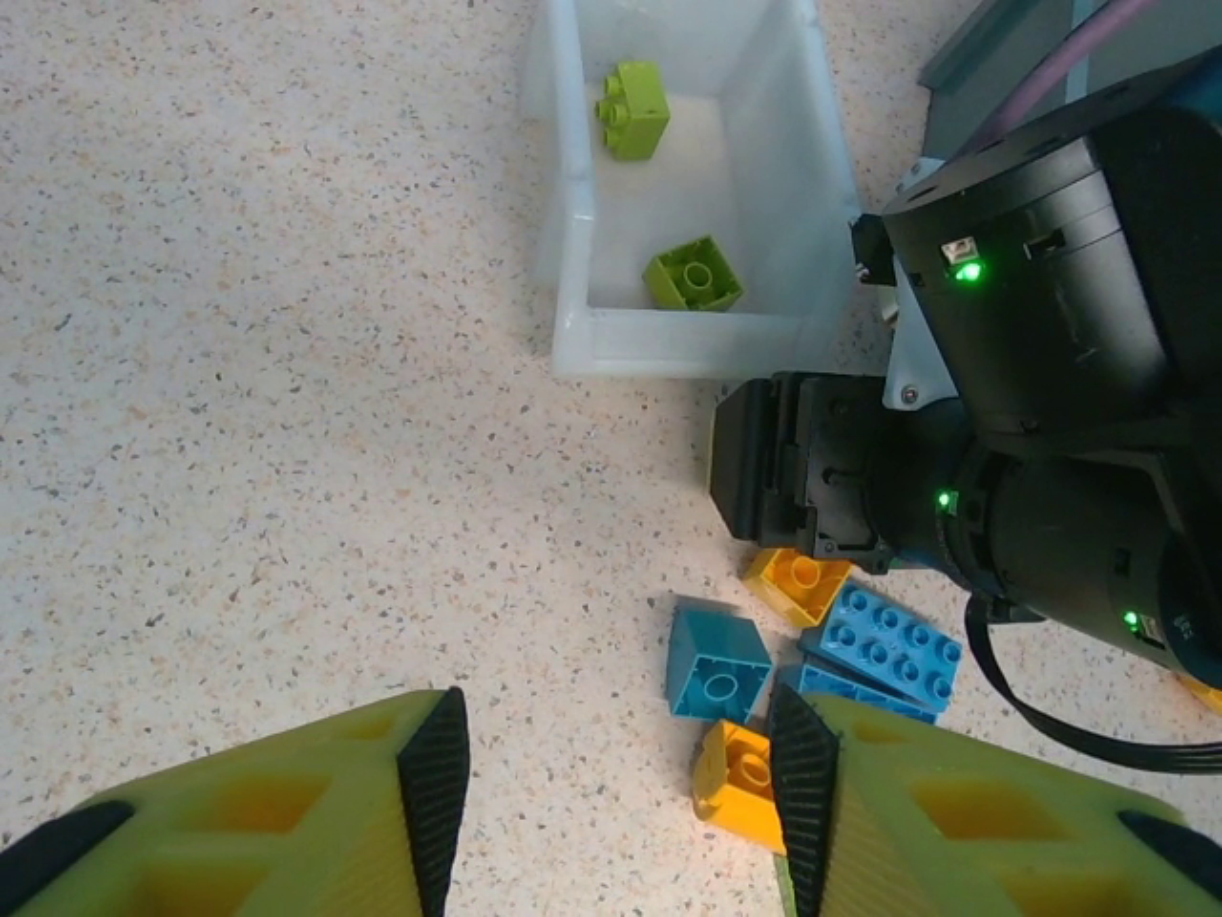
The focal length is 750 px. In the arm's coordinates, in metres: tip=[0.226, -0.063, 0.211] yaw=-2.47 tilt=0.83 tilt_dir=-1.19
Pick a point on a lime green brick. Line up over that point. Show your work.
Lime green brick: pixel (634, 113)
Spot straight below the gripper: (459, 707)
Gap right in the image ≈ 0.057 m
Gap up in the image ≈ 0.256 m
Image right, in the arm's axes = (cos(yaw), sin(yaw)) = (cos(-2.47), sin(-2.47)) = (-0.783, -0.622)
Image up, in the arm's axes = (-sin(yaw), cos(yaw)) = (0.622, -0.783)
Move = gap right × image right + gap up × image up = 0.057 × (-0.783, -0.622) + 0.256 × (0.622, -0.783) = (0.115, -0.236) m
Target = tip + move = (0.226, -0.063) + (0.115, -0.236) = (0.341, -0.299) m
Length of the move = √(0.115² + (-0.236)²) = 0.263 m
Lined up before moving (within 0.02 m)? 0.263 ≥ 0.02, so no
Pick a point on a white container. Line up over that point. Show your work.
White container: pixel (749, 170)
Spot straight below the gripper: (459, 707)
Gap right in the image ≈ 0.121 m
Gap up in the image ≈ 0.252 m
Image right, in the arm's axes = (cos(yaw), sin(yaw)) = (cos(-2.47), sin(-2.47)) = (-0.783, -0.622)
Image up, in the arm's axes = (-sin(yaw), cos(yaw)) = (0.622, -0.783)
Move = gap right × image right + gap up × image up = 0.121 × (-0.783, -0.622) + 0.252 × (0.622, -0.783) = (0.062, -0.273) m
Target = tip + move = (0.226, -0.063) + (0.062, -0.273) = (0.288, -0.336) m
Length of the move = √(0.062² + (-0.273)²) = 0.280 m
Lined up before moving (within 0.02 m)? 0.280 ≥ 0.02, so no
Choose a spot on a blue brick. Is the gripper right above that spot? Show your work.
Blue brick: pixel (718, 667)
Spot straight below the gripper: (459, 707)
Gap right in the image ≈ 0.095 m
Gap up in the image ≈ 0.015 m
Image right, in the arm's axes = (cos(yaw), sin(yaw)) = (cos(-2.47), sin(-2.47)) = (-0.783, -0.622)
Image up, in the arm's axes = (-sin(yaw), cos(yaw)) = (0.622, -0.783)
Move = gap right × image right + gap up × image up = 0.095 × (-0.783, -0.622) + 0.015 × (0.622, -0.783) = (-0.065, -0.071) m
Target = tip + move = (0.226, -0.063) + (-0.065, -0.071) = (0.161, -0.134) m
Length of the move = √((-0.065)² + (-0.071)²) = 0.096 m
Lined up (within 0.02 m)? 0.096 ≥ 0.02, so no
